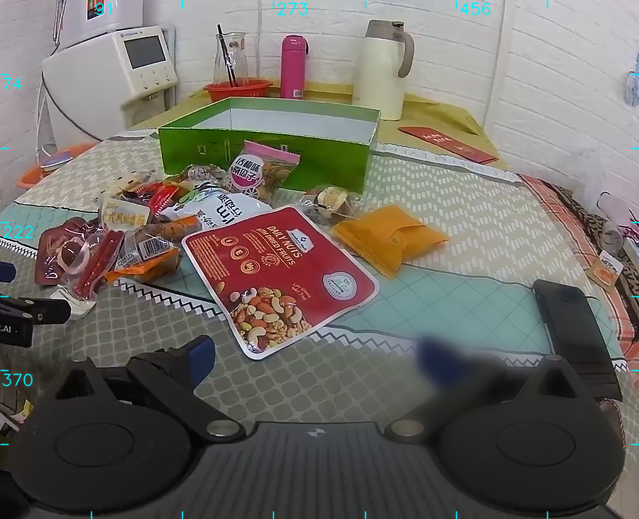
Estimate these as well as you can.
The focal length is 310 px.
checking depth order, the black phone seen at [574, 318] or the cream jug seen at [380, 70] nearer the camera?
The black phone
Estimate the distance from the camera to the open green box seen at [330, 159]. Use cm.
~33.5 cm
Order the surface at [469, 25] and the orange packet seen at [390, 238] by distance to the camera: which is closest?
The orange packet seen at [390, 238]
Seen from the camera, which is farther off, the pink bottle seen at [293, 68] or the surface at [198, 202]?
The pink bottle seen at [293, 68]
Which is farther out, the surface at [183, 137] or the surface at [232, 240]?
The surface at [183, 137]
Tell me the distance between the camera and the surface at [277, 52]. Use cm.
~75.5 cm
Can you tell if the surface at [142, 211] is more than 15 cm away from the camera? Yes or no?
Yes
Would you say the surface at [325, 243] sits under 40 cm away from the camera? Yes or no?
Yes
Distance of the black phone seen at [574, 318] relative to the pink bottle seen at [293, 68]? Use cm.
~79.3 cm
